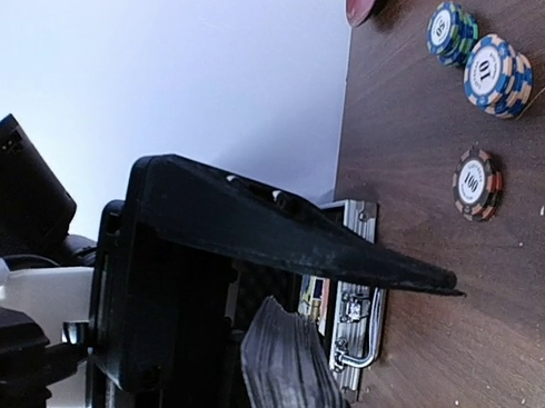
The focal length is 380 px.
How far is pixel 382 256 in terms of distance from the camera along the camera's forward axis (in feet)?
0.254

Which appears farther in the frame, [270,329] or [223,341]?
[223,341]

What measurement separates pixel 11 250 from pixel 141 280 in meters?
0.085

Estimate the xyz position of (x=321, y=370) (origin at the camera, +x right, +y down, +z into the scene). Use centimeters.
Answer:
(1.0, 3.5, 7.3)

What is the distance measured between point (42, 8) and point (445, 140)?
642 mm

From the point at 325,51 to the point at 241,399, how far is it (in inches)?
21.46

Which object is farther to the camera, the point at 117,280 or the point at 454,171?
the point at 454,171

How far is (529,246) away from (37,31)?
2.294 ft

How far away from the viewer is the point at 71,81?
1.701 feet

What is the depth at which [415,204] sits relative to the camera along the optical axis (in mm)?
283

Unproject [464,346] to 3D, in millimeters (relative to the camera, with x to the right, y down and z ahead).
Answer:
(114, 85, 195)

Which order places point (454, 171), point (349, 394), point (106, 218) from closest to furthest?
point (106, 218), point (454, 171), point (349, 394)

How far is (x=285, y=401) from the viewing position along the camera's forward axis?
0.211ft

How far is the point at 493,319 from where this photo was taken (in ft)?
0.569

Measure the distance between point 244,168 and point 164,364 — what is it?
0.464 meters

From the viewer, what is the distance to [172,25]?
534mm

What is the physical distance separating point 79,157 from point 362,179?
0.416 meters

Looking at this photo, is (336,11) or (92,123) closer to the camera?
(92,123)

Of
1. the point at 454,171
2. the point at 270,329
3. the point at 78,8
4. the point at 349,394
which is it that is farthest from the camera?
the point at 78,8

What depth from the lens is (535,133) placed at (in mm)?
156

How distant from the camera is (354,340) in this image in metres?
0.331

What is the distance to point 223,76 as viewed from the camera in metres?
0.548

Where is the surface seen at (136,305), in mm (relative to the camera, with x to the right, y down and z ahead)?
(-39, 28, 100)
